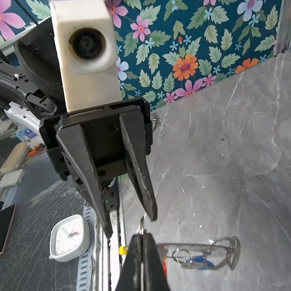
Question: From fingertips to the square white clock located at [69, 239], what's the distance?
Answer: I'd put it at 16.4 in.

